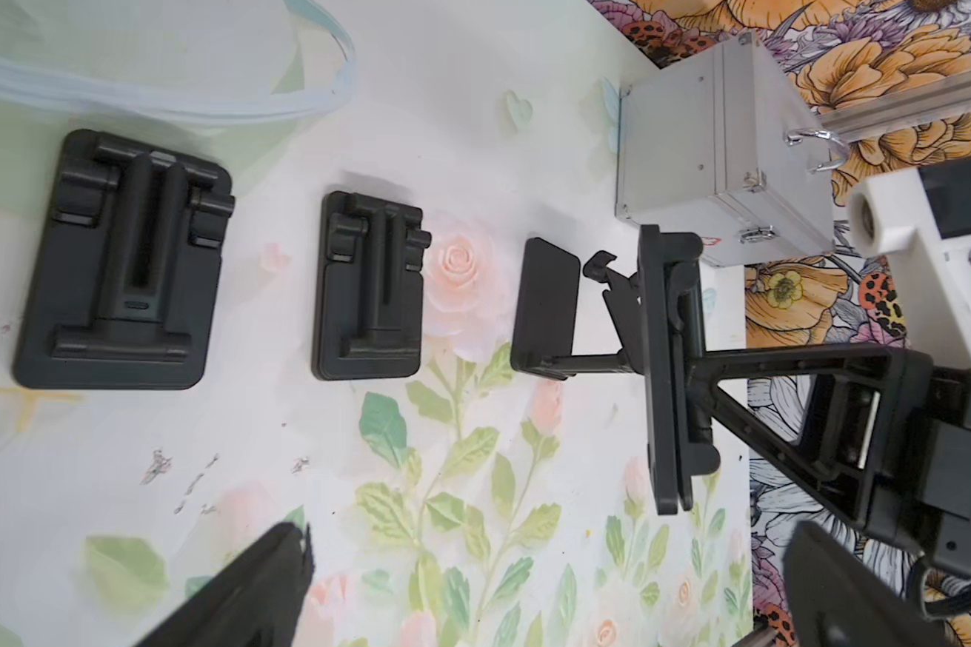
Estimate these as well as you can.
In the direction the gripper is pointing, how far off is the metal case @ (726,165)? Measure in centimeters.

About 41.4 centimetres.

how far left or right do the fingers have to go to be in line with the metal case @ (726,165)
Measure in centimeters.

Right 17.1 centimetres.

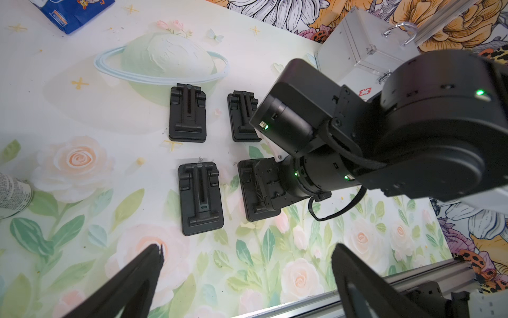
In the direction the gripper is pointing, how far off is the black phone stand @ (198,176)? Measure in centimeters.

About 20.0 centimetres.

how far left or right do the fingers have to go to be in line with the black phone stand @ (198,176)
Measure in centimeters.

Left 8.7 centimetres.

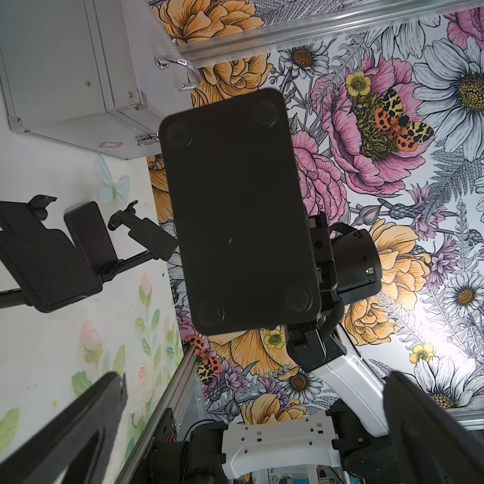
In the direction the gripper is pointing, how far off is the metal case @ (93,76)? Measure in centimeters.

About 28.7 centimetres.

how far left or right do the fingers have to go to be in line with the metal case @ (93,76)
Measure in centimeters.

Left 18.4 centimetres.

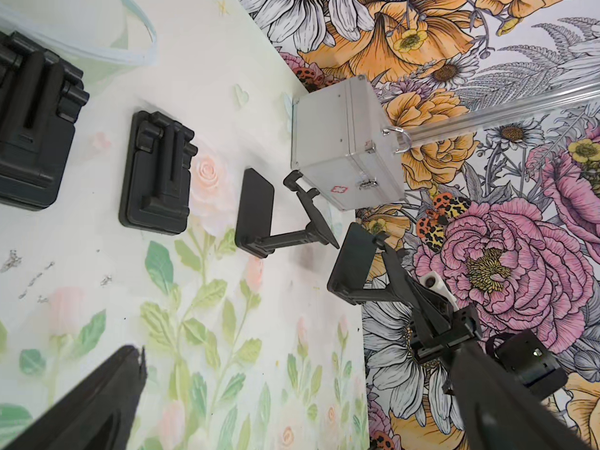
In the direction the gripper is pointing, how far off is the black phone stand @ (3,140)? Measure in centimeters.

About 14.0 centimetres.

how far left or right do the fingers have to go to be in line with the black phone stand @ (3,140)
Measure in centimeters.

Left 19.6 centimetres.

